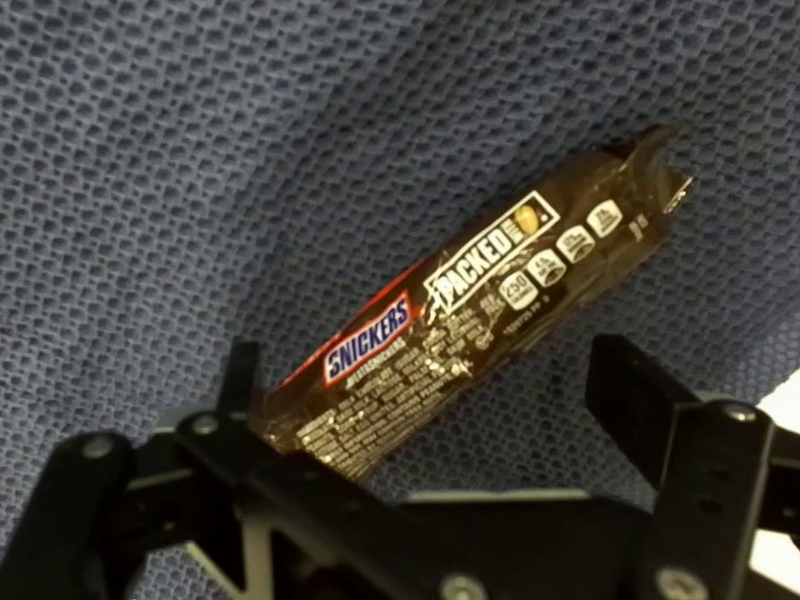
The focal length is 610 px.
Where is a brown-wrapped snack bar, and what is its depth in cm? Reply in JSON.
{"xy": [467, 309], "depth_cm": 15.5}
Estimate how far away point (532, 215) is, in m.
0.148
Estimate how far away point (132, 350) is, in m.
0.181
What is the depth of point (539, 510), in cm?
9.1
